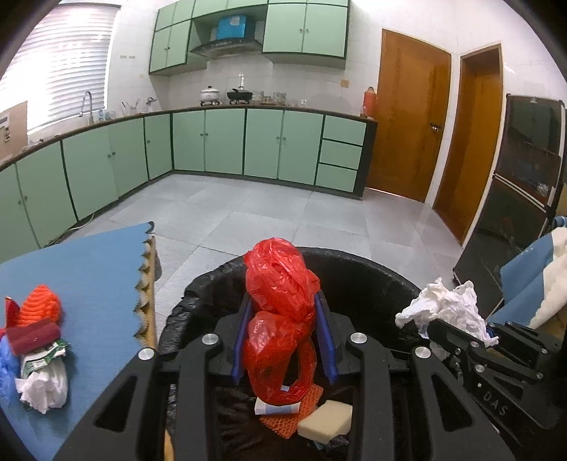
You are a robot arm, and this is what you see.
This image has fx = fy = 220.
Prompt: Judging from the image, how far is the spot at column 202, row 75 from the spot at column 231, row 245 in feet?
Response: 7.7 ft

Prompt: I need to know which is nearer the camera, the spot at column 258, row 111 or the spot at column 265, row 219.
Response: The spot at column 265, row 219

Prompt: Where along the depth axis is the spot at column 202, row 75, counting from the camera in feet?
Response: 6.5 ft

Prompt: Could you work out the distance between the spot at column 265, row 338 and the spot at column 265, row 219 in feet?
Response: 4.6 ft

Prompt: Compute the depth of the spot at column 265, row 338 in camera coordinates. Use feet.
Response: 0.3 ft

